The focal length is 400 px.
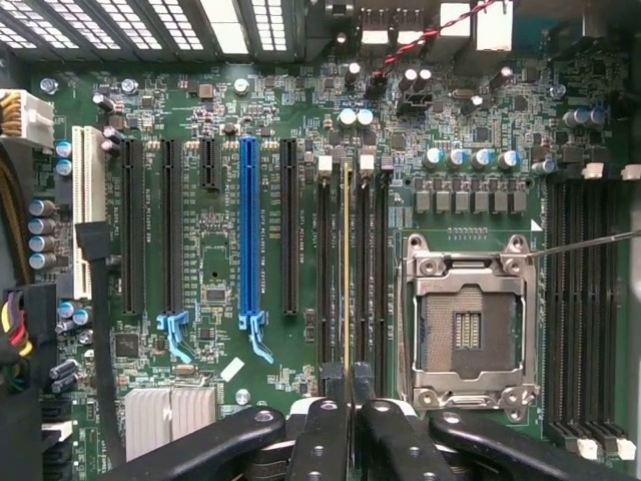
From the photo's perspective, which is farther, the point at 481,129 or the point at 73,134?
the point at 481,129

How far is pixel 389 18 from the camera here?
0.638 ft

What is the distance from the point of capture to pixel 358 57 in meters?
0.209

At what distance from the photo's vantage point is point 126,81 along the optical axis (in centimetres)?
20.4

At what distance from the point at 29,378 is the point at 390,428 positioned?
180 mm

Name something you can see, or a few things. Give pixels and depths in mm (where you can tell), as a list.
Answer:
- ram (347, 272)
- socket (466, 325): 212 mm

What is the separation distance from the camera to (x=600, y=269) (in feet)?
0.706

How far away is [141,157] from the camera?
0.671 feet

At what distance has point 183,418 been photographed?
0.658 feet

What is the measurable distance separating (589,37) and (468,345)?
6.47 inches

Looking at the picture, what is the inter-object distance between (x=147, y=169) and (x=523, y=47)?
0.211 meters

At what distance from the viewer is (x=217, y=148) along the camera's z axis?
0.201 meters

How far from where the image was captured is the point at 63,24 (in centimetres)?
17.1

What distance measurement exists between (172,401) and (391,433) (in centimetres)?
14.6

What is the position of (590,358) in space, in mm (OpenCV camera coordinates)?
(147, 61, 212)

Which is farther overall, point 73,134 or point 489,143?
point 489,143

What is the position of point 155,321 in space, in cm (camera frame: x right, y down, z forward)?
(-8.7, 4.0, 21.0)

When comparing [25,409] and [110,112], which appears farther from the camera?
[110,112]
